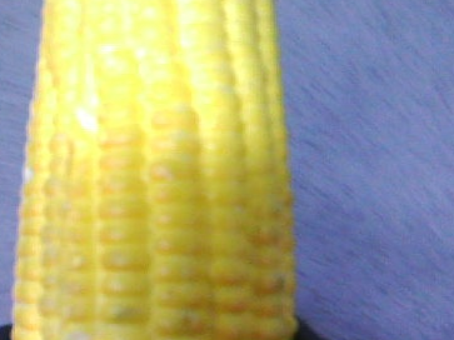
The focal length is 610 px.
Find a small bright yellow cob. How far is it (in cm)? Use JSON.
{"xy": [154, 291], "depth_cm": 8.9}
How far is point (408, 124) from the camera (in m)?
0.32
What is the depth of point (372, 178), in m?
0.31
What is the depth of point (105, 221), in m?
0.09
